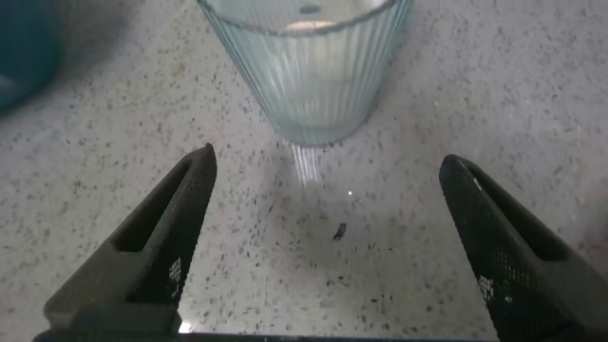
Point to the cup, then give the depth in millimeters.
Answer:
(306, 62), 103 millimeters

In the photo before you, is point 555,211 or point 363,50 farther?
point 555,211

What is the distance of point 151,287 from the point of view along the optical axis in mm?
74

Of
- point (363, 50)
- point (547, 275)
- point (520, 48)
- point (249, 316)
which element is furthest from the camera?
point (520, 48)

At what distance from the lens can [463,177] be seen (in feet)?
0.351

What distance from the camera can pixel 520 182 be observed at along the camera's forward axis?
178 mm

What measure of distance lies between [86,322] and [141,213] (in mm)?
32

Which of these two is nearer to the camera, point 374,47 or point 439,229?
point 374,47

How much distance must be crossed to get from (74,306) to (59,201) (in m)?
0.177

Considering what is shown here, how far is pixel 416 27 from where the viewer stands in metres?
0.214

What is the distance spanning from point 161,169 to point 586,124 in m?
0.265

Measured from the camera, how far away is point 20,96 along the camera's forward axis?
215mm

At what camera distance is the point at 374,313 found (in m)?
0.165

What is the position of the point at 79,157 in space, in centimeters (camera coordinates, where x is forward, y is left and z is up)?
(20.7, 15.1, 1.2)

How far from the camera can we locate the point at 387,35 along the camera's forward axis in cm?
10.6

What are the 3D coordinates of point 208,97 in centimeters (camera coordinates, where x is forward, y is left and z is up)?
(21.2, 6.4, 5.3)

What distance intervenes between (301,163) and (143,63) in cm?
14.2

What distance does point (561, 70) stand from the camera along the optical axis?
0.196 m
